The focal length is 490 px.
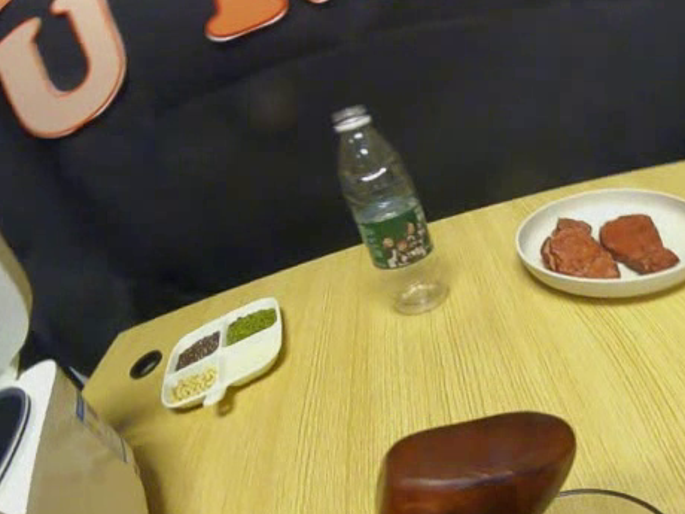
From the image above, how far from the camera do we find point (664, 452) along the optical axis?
21.4 cm

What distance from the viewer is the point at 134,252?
852 millimetres

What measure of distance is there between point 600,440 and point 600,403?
0.120 feet

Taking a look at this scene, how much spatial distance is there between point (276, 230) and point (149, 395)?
1.211 feet

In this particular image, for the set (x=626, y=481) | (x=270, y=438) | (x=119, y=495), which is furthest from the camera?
(x=270, y=438)

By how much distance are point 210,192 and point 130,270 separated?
260 mm

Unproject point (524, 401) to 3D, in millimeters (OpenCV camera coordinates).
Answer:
(129, 116, 309)

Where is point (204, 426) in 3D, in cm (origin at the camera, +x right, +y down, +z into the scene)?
(-14.9, 18.8, 45.1)

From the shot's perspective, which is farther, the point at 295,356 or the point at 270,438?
the point at 295,356

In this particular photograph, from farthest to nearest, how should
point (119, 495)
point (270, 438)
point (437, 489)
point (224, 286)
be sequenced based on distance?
1. point (224, 286)
2. point (270, 438)
3. point (119, 495)
4. point (437, 489)

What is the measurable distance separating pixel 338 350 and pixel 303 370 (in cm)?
4.3

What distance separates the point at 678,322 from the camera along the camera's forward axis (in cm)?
30.9

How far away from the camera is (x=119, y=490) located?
29.7cm

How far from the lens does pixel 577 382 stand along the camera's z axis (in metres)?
0.30

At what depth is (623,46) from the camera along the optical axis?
0.56m

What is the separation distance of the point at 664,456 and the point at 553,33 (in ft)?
2.06

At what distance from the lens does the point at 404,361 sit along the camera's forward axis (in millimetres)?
416

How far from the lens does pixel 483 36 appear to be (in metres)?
0.59

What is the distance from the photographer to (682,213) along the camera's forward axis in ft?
1.36

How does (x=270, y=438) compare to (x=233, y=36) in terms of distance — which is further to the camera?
(x=233, y=36)

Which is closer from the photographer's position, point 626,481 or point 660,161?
point 626,481

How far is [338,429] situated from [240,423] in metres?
0.12

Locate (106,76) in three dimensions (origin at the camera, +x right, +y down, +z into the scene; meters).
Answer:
(-0.394, -0.344, 0.659)
